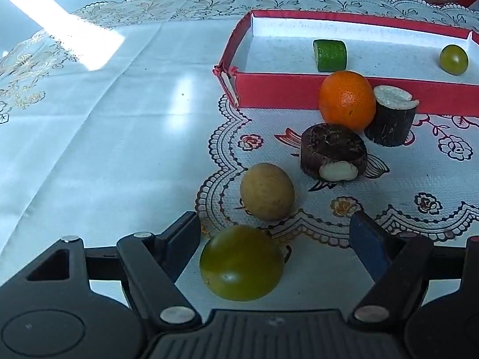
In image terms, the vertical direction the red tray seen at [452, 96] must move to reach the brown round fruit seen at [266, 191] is down.
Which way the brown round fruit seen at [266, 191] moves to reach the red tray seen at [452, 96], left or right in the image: right.
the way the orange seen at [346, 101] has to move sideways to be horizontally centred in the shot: left.
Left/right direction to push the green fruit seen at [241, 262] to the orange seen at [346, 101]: right.
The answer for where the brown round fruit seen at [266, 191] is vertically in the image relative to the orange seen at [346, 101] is down.
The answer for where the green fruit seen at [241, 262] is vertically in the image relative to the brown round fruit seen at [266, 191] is down.
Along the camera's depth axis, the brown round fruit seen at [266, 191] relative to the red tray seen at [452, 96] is closer.
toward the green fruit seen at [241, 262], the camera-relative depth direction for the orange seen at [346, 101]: closer
